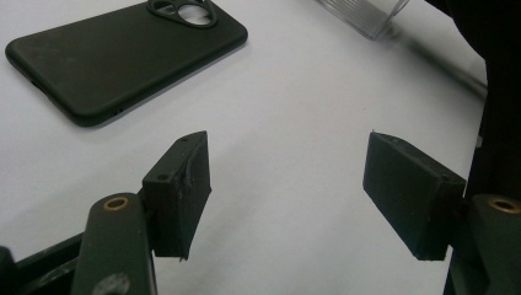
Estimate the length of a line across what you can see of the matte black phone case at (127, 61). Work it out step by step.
Actual span: about 16.2 cm
Endpoints: (37, 87), (244, 28)
Span in pixels = sqrt((244 - 37)^2 + (87 - 28)^2) = 215 px
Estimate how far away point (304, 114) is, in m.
0.22
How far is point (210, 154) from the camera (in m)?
0.18
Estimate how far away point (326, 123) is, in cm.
22.7
